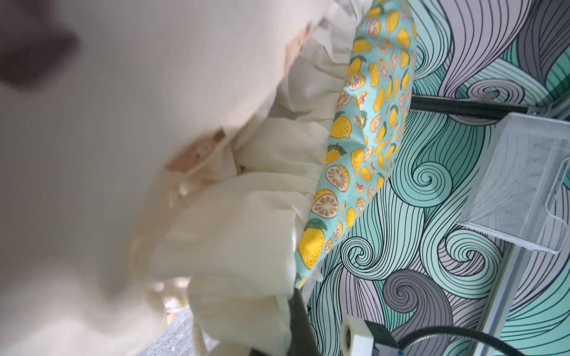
Q1. Next, the distance between the point at [318, 299] and the point at [393, 191]. In centimeters, please. Just the number.
A1. 41.5

Q2. The point at [516, 95] — depth, in centimeters? Just the number.
A2. 48.5

Q3. Okay, how far behind the point at [466, 178] does the point at [318, 299] sit, in centimeters? Just the number.
A3. 12.4

Q4. I'd like the distance from the camera to the point at [393, 191]. In centimeters, please. Just the number.
A4. 63.2

